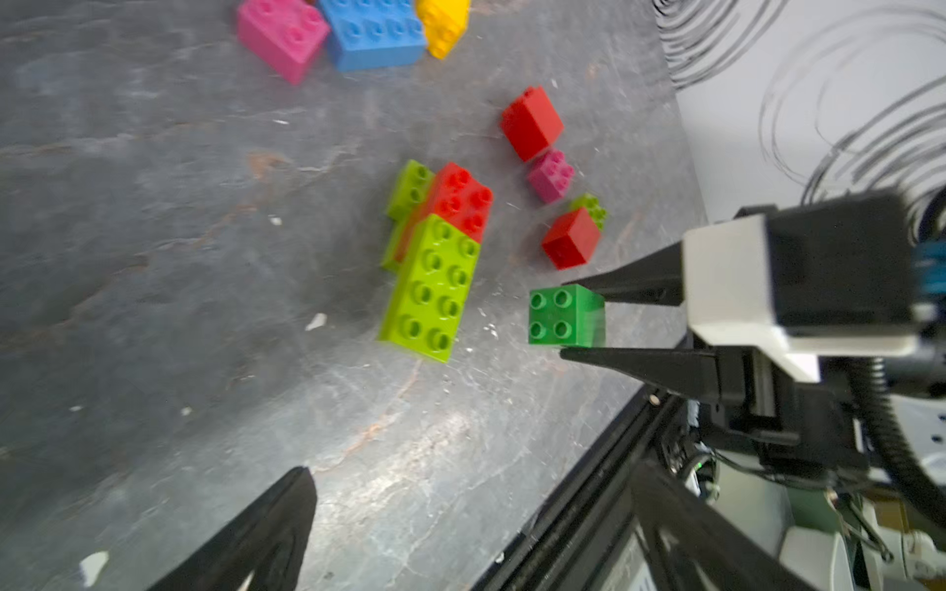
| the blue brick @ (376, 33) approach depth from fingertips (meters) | 0.18 |
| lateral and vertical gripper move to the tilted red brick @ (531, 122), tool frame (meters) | 0.05 right / 0.08 up |
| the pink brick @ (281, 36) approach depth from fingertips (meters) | 0.15 |
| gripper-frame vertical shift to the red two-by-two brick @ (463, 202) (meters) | 0.05 up |
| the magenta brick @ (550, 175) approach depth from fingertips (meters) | 0.24 |
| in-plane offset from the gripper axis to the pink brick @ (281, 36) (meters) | 0.10 left / 0.12 up |
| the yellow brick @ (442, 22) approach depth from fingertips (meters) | 0.22 |
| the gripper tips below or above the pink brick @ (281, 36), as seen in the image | below |
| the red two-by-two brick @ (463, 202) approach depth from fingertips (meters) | 0.12 |
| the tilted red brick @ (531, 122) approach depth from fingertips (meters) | 0.24 |
